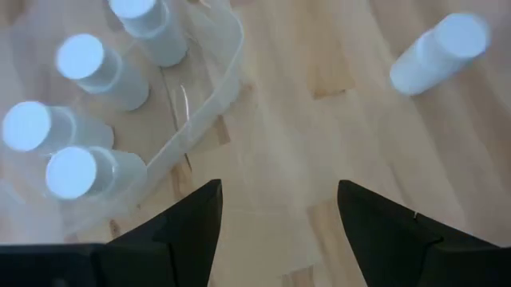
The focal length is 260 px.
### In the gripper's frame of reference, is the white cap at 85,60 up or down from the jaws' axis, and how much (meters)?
0.050 m up.

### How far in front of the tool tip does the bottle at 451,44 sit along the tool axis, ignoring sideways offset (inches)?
4.4 in.

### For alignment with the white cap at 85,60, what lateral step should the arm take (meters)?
0.138 m left.

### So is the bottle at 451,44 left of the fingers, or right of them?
Right.

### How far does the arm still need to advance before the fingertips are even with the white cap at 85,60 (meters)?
0.104 m.

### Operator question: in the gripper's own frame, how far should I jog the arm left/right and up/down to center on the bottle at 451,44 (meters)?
0.135 m right / 0.062 m up.

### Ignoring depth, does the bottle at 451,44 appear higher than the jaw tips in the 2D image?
Yes.

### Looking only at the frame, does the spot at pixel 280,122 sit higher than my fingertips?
Yes.

